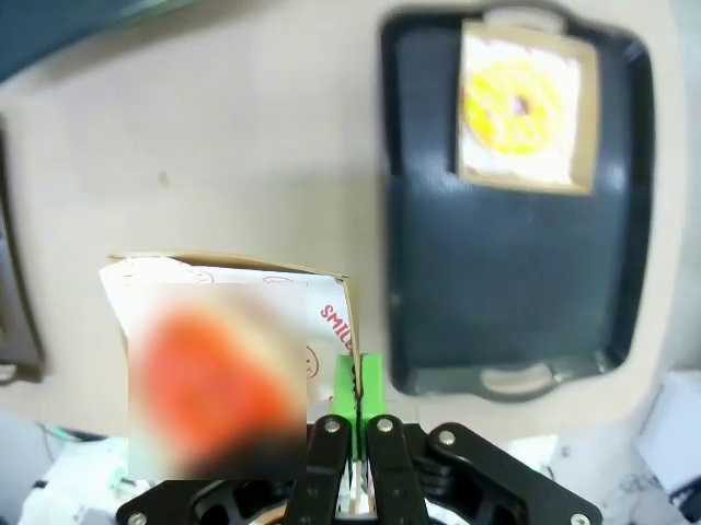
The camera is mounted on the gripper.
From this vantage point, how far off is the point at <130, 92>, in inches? Roughly 13.2 inches.
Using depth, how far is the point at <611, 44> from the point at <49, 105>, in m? About 0.624 meters.
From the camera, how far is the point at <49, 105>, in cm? Looks like 33.7 centimeters.
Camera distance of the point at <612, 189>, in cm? Looks like 34.9 centimeters.
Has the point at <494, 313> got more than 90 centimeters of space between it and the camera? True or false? False
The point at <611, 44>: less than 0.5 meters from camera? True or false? True
